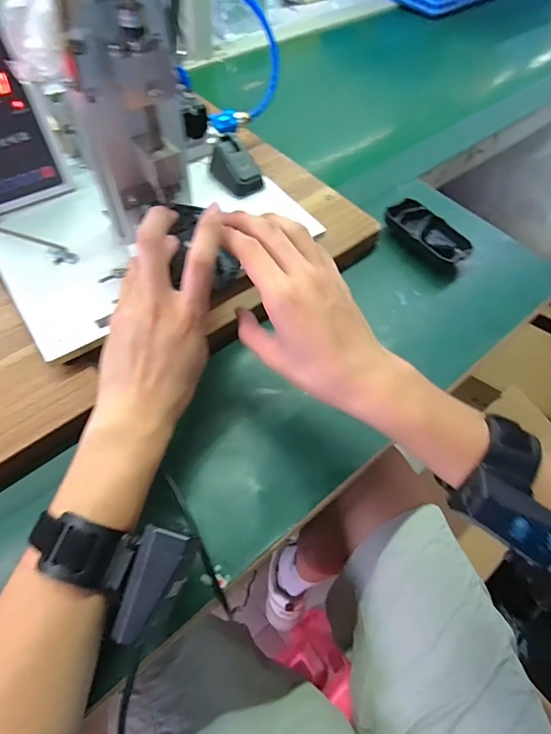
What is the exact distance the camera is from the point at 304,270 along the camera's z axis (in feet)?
0.969

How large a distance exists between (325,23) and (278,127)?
1.322 feet

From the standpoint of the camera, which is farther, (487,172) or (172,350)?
(487,172)

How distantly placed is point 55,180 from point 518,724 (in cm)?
71.2

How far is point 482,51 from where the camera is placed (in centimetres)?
118.4

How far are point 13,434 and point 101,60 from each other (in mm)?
285

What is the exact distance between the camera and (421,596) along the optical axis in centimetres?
46.0

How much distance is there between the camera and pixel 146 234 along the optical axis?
0.291 m

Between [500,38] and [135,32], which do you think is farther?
[500,38]

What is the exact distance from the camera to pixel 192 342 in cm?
31.2

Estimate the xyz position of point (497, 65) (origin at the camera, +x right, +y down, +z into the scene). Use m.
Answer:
(0.648, -0.880, 1.241)

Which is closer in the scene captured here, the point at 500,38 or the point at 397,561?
the point at 397,561

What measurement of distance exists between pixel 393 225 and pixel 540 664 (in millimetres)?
863

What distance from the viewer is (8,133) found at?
1.311 feet

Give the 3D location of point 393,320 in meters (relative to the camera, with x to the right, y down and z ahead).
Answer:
(0.131, -0.051, 0.470)

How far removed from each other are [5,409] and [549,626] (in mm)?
970

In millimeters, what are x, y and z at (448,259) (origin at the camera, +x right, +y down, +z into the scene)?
(198, -122, 486)

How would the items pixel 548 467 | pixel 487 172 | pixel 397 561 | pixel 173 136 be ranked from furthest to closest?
1. pixel 487 172
2. pixel 548 467
3. pixel 397 561
4. pixel 173 136

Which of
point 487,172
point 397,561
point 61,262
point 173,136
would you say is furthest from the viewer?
point 487,172

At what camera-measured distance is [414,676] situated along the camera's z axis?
43.1cm

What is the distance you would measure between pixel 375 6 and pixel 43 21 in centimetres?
94.3

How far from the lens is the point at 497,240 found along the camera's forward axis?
0.523 metres

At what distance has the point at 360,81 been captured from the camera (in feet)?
3.987
